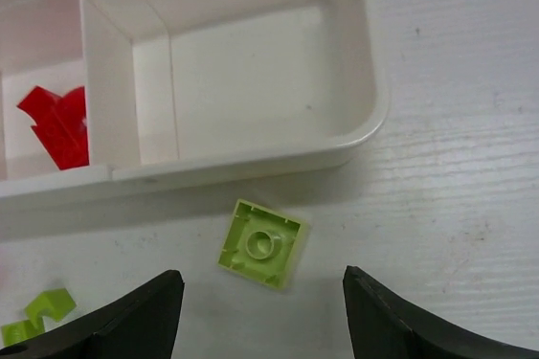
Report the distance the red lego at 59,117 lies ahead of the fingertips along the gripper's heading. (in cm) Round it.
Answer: 8
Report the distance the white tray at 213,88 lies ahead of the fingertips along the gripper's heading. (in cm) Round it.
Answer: 10
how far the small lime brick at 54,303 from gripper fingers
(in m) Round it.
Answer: 0.12
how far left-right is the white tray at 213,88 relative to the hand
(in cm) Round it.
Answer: left by 3
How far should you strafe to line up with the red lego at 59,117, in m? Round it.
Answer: left by 0.10
